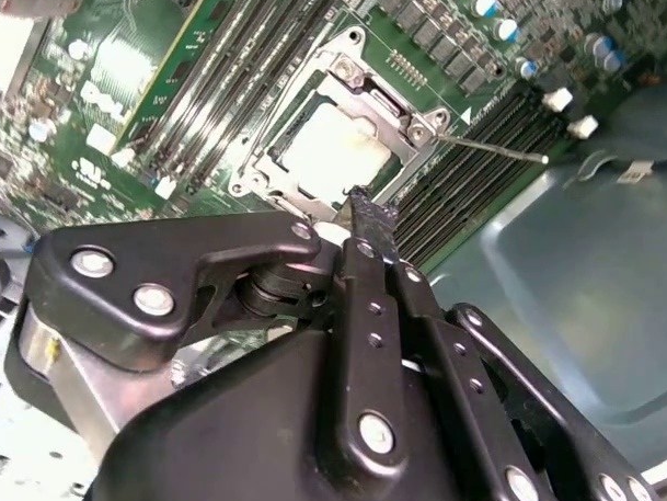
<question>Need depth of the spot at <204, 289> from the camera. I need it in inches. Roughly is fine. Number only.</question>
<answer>4</answer>
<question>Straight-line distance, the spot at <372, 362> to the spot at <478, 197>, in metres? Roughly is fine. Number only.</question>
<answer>0.18</answer>
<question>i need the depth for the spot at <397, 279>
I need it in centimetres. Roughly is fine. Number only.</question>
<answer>12</answer>
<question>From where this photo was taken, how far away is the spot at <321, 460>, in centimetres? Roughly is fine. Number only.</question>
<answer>6</answer>
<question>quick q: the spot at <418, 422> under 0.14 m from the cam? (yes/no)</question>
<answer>yes</answer>
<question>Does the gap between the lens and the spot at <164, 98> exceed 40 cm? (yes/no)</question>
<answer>no</answer>
